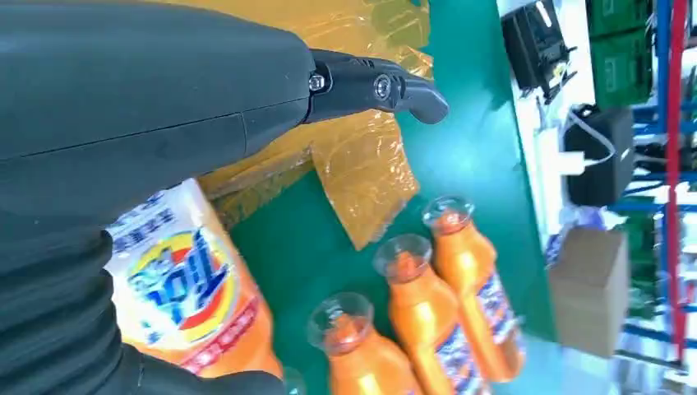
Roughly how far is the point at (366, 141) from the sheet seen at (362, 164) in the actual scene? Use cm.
~2.4 cm.

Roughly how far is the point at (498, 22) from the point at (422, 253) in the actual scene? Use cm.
~39.3 cm.

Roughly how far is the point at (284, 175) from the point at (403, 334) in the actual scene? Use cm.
~21.0 cm.

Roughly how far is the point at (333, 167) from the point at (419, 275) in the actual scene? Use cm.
~14.3 cm.

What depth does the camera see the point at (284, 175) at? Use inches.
~11.7 in.

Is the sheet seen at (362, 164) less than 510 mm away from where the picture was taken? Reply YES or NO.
YES.

